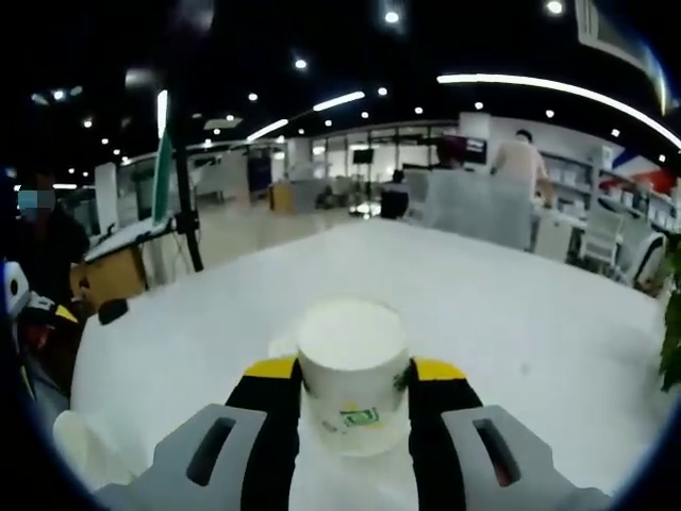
[INFO] the white paper cup seen at (351, 346) / the point at (322, 108) distance: 5.1 m
[INFO] the point at (508, 128) / the point at (256, 241) distance: 5.3 m
[INFO] the white paper cup seen at (351, 346) depth estimate: 0.1 m
